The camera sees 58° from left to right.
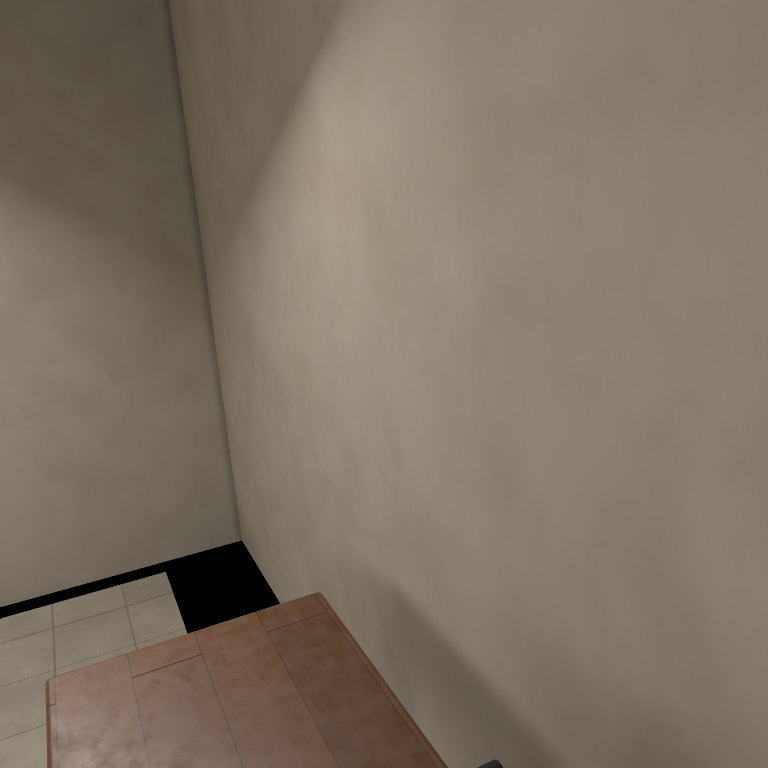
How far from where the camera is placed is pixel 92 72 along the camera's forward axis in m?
2.792

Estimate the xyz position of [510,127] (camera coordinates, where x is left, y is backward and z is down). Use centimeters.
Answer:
(-18.5, -101.3, -37.5)

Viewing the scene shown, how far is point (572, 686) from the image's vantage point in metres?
1.129

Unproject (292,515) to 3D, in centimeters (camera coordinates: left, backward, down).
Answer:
(33.7, -255.4, 48.5)

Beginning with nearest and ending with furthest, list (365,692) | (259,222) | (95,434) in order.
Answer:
(365,692)
(259,222)
(95,434)

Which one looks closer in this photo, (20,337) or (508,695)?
(508,695)

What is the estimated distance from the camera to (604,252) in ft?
2.915

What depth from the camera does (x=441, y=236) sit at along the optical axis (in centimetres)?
124.4

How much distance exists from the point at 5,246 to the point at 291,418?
146.8 centimetres

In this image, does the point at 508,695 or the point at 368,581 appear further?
the point at 368,581

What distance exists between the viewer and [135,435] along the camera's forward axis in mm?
3207

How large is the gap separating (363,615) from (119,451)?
5.527 feet

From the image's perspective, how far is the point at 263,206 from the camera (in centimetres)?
218.3

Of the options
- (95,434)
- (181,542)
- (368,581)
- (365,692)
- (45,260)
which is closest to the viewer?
(365,692)

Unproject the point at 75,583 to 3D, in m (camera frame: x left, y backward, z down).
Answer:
(1.444, -3.246, 0.934)

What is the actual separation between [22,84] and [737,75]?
2808 millimetres

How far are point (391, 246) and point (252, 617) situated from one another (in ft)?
2.866

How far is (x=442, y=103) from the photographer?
116.3cm

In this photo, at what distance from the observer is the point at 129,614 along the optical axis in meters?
3.007

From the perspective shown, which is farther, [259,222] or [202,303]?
[202,303]

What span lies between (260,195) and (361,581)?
1224 mm

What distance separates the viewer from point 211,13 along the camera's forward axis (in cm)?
231.8

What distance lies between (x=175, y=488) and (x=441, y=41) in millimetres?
2695
